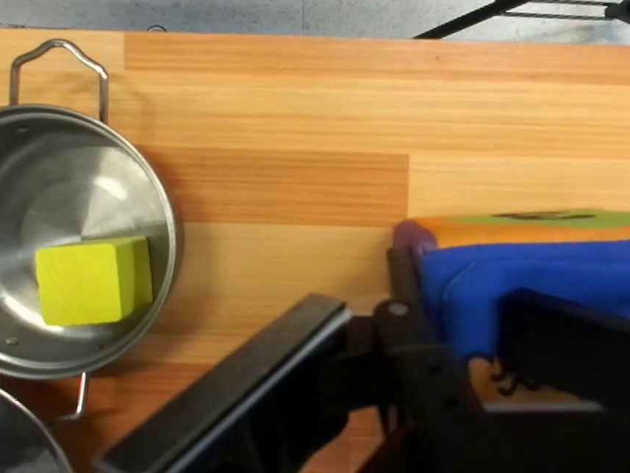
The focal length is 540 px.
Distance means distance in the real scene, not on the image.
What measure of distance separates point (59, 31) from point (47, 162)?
5.4 centimetres

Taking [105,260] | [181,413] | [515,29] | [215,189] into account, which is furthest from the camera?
[515,29]

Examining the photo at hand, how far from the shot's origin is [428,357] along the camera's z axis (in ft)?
0.315

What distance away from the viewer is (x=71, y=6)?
82.7cm

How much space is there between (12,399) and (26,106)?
0.357ft

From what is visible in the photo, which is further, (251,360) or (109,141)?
(109,141)

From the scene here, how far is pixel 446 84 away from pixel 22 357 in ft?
0.662

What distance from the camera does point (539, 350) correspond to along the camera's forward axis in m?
0.129

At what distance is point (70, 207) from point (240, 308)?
0.276ft

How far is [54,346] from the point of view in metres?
0.230

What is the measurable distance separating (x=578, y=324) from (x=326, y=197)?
13.1 cm

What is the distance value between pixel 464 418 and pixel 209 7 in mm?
833

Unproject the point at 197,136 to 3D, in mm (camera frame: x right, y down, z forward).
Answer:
(-50, -43, 236)

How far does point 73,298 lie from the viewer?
211 mm

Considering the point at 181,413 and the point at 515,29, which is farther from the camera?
the point at 515,29

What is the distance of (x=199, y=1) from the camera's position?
809mm

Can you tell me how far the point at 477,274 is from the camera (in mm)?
138

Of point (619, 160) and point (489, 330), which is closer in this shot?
point (489, 330)

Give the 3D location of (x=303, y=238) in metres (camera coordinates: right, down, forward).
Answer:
(-0.005, 0.001, 0.234)

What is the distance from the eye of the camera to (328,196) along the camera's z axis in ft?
0.759

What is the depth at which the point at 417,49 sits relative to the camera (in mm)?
223

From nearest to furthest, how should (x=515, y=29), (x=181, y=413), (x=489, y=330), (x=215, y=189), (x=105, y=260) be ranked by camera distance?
(x=181, y=413), (x=489, y=330), (x=105, y=260), (x=215, y=189), (x=515, y=29)

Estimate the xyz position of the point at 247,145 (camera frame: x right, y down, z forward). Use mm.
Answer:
(-28, -39, 234)
